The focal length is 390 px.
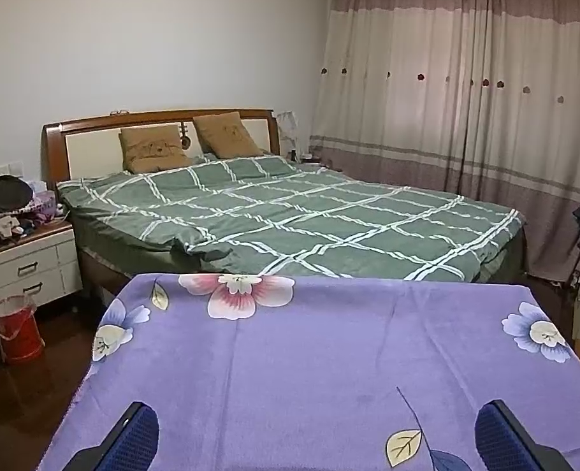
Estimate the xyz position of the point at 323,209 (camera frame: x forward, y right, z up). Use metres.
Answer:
(1.847, 0.156, 0.124)

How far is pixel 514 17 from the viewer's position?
240.5 centimetres

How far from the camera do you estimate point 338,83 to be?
3.524 metres

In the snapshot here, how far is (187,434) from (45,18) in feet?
8.178

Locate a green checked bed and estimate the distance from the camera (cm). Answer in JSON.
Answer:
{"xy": [290, 211], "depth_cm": 176.6}

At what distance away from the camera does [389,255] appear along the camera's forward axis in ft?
4.067

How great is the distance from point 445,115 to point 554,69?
3.339 ft

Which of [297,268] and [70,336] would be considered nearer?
[297,268]

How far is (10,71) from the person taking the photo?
167.6 centimetres

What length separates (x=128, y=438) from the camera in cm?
8.8

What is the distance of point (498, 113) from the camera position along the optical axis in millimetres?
2693

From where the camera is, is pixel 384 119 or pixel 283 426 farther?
pixel 384 119

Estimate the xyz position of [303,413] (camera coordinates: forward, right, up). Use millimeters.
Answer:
(340, 11, -165)

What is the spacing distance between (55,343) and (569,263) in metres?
3.394

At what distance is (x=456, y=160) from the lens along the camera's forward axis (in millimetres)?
2988

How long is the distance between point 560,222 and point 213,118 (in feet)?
8.806

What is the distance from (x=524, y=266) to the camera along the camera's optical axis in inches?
83.73

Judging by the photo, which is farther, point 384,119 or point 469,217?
point 384,119
